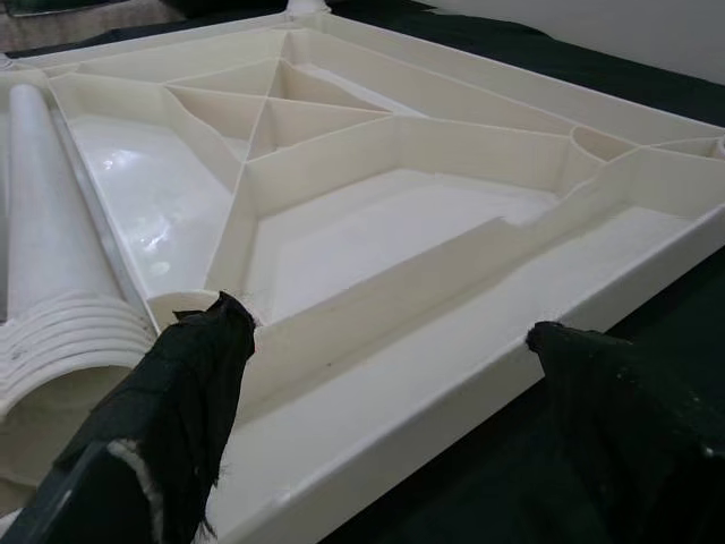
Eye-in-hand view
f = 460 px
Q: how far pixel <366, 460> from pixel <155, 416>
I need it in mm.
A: Somewhere around 55 millimeters.
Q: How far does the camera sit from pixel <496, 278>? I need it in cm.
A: Roughly 17.8 centimeters from the viewpoint.
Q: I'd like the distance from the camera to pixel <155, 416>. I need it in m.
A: Around 0.061 meters.
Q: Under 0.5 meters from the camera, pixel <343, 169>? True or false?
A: True.
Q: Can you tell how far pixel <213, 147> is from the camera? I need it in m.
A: It's 0.250 meters away.
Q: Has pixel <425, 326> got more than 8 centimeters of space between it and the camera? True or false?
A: True.
